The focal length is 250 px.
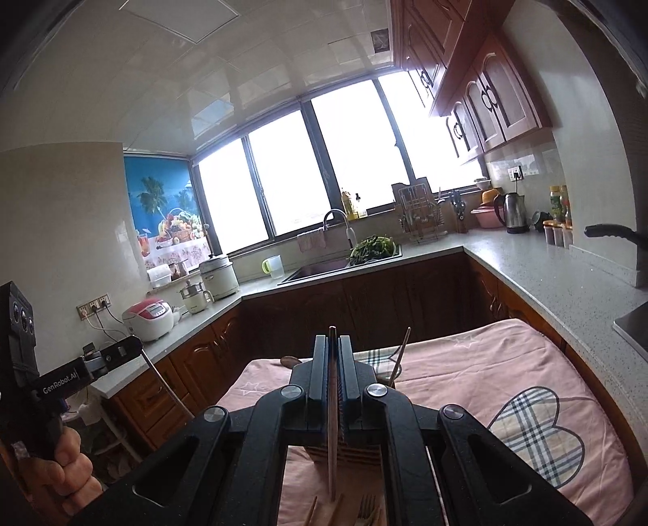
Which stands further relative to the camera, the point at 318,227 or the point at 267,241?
the point at 267,241

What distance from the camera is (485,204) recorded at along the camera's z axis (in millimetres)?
1376

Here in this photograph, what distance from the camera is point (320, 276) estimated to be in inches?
58.63

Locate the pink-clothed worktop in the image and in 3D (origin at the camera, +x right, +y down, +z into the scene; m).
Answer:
[466,364], at (0.289, 0.184, 0.448)

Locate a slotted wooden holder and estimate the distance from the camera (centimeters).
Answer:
(357, 451), 27.8 centimeters

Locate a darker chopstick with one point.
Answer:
(333, 445)

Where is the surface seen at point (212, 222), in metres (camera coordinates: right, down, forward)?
(-1.224, -0.575, 2.369)

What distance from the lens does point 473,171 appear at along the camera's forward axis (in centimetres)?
163.5

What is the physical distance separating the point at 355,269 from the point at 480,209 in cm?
95.5

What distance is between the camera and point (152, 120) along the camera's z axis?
121.8cm

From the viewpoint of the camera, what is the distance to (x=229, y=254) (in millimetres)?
2355

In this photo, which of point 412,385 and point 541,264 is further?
point 541,264

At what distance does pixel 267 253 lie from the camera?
2.120m

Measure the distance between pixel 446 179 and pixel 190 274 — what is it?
2.237 m

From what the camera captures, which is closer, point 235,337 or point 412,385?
point 412,385

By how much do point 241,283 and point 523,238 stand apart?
2.194 metres

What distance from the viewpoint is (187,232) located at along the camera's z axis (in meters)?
2.084

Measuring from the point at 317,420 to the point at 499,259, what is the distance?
3.290 feet

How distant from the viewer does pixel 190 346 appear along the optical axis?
1135 mm

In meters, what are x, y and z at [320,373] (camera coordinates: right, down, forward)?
(-0.003, 0.036, 0.088)
